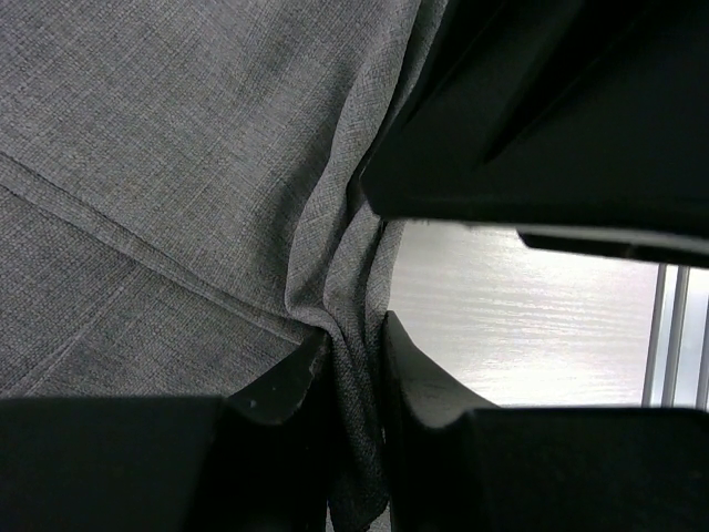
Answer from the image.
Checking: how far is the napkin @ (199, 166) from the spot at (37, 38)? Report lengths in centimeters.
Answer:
About 5.3 cm
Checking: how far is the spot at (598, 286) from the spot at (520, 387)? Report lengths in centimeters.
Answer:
About 6.4 cm
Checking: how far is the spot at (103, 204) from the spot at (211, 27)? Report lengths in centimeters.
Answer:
About 6.5 cm
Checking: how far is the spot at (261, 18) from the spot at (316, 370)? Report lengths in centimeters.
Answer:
About 11.7 cm
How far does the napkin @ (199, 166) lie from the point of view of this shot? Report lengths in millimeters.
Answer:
About 136 mm
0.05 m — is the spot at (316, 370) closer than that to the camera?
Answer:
No
